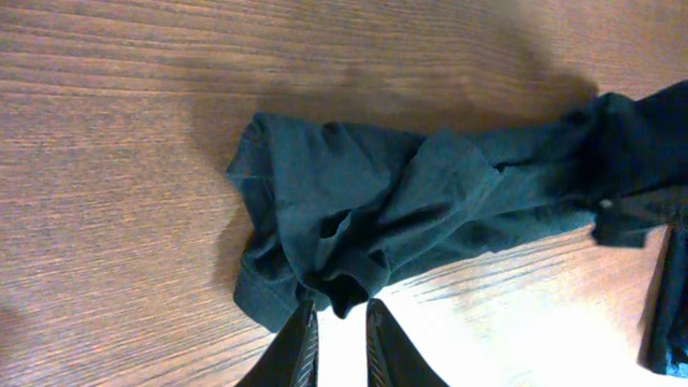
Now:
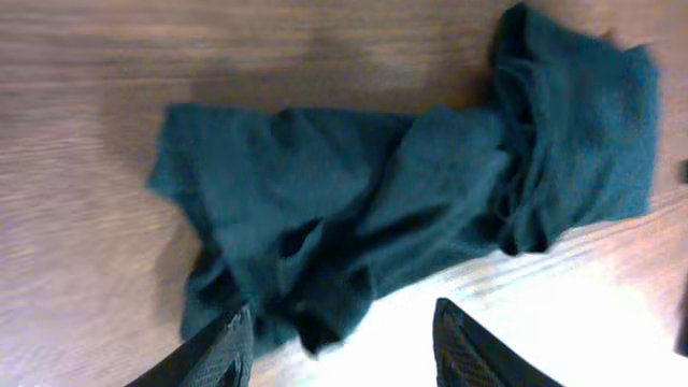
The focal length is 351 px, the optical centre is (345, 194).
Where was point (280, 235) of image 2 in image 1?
[320, 221]
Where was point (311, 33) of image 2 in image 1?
[347, 66]
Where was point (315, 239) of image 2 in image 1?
[346, 225]
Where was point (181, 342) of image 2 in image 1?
[230, 306]
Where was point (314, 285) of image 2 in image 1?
[344, 262]
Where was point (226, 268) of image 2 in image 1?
[278, 243]
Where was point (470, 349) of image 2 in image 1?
on the gripper
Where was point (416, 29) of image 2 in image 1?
[426, 68]
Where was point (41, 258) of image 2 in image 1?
[136, 226]
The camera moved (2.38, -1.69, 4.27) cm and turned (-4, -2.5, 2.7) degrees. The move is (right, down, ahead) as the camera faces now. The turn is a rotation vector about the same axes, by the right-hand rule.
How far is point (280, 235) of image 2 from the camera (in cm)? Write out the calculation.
Same point in image 1: (320, 221)
Lens distortion: small
Corrected for the turn = (320, 221) rotated by (4, 2.5, -2.7) degrees = (336, 197)
Disparity in x = 336 - 280 = 56 px
Pixels from centre = 336 - 345 = -9 px
Depth = (focal length * move right - pixels from centre * move ahead) / disparity = (351 * 2.38 - (-9) * 4.27) / 56 = (835.38 - (-38.43)) / 56 = 873.81 / 56 = 15.6 cm
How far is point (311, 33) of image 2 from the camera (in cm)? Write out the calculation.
Same point in image 1: (347, 66)
Lens distortion: small
Corrected for the turn = (347, 66) rotated by (4, 2.5, -2.7) degrees = (356, 37)
Disparity in x = 356 - 311 = 45 px
Pixels from centre = 356 - 345 = 11 px
Depth = (focal length * move right - pixels from centre * move ahead) / disparity = (351 * 2.38 - 11 * 4.27) / 45 = (835.38 - 46.97) / 45 = 788.41 / 45 = 17.5 cm
